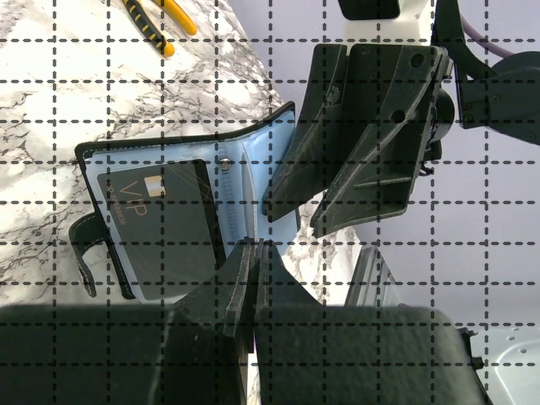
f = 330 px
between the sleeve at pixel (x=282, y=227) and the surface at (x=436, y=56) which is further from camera The sleeve at pixel (x=282, y=227)
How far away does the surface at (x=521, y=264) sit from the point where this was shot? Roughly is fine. 55 centimeters
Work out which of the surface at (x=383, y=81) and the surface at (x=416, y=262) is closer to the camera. The surface at (x=383, y=81)
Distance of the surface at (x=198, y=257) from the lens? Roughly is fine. 19 centimeters
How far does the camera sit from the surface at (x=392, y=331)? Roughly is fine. 3 centimeters
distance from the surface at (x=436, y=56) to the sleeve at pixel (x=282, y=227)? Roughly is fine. 14 centimeters
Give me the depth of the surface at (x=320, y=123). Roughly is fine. 21 centimeters
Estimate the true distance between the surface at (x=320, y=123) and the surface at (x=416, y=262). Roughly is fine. 51 centimeters
